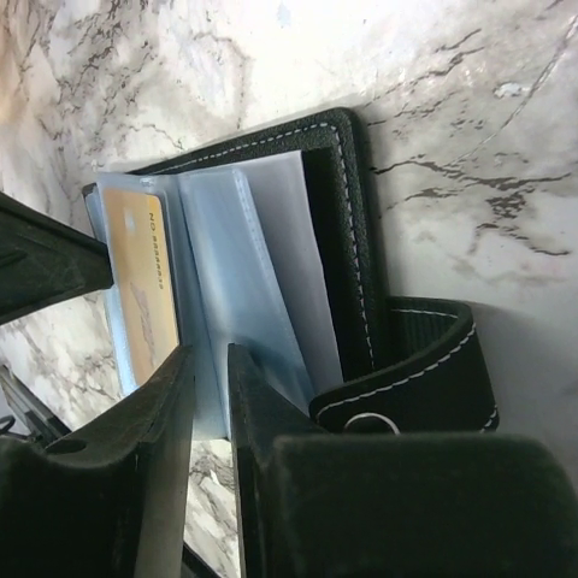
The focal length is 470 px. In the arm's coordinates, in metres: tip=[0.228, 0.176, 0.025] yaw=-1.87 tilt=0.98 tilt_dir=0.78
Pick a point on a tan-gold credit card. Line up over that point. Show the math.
Tan-gold credit card: at (134, 213)
Where the gripper would land: (215, 352)
Gap right in the image ~ -0.037 m
Gap up in the image ~ 0.037 m
Image right, in the arm's axes = (cos(yaw), sin(yaw)) = (cos(-1.87), sin(-1.87)) = (-0.295, -0.956)
Image up, in the arm's axes = (-sin(yaw), cos(yaw)) = (0.956, -0.295)
Move = gap right * image right + gap up * image up = -0.037 * (-0.295, -0.956) + 0.037 * (0.956, -0.295) = (0.046, 0.024) m
Target = tip + move = (0.228, 0.176) + (0.046, 0.024) = (0.274, 0.200) m
Distance to move = sqrt(0.046**2 + 0.024**2) = 0.052 m
Lined up already (within 0.02 m)? 0.052 >= 0.02, so no
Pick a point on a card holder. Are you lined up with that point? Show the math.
Card holder: at (414, 373)
Where the gripper would land: (215, 352)
Gap right in the image ~ 0.070 m
Gap up in the image ~ 0.035 m (measured parallel to the ground, though from here the point appears below the landing spot)
Image right, in the arm's axes = (cos(yaw), sin(yaw)) = (cos(-1.87), sin(-1.87)) = (-0.295, -0.956)
Image up, in the arm's axes = (-sin(yaw), cos(yaw)) = (0.956, -0.295)
Move = gap right * image right + gap up * image up = 0.070 * (-0.295, -0.956) + 0.035 * (0.956, -0.295) = (0.013, -0.077) m
Target = tip + move = (0.228, 0.176) + (0.013, -0.077) = (0.241, 0.099) m
Distance to move = sqrt(0.013**2 + (-0.077)**2) = 0.078 m
Lined up (within 0.02 m)? 0.078 >= 0.02, so no
